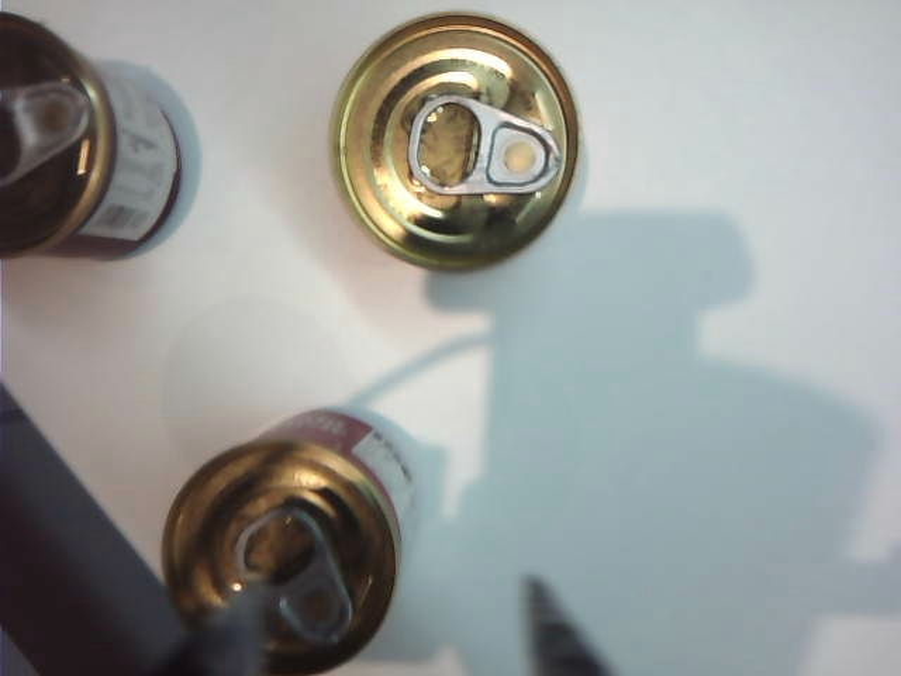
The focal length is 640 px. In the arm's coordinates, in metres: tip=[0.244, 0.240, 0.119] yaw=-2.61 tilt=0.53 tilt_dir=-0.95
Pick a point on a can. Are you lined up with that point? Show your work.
Can: at (455, 123)
Where the gripper would land: (445, 459)
Error right in the image ≈ 0.003 m
Error up in the image ≈ 0.083 m
Image right, in the arm's axes = (cos(yaw), sin(yaw)) = (cos(-2.61), sin(-2.61)) = (-0.862, -0.507)
Image up, in the arm's axes = (-sin(yaw), cos(yaw)) = (0.507, -0.862)
Move = error right * image right + error up * image up = 0.003 * (-0.862, -0.507) + 0.083 * (0.507, -0.862) = (0.039, -0.073) m
Target = tip + move = (0.244, 0.240) + (0.039, -0.073) = (0.283, 0.167) m
Length of the move = sqrt(0.039^2 + (-0.073)^2) = 0.083 m
Lined up (within 0.02 m)? 0.083 >= 0.02, so no
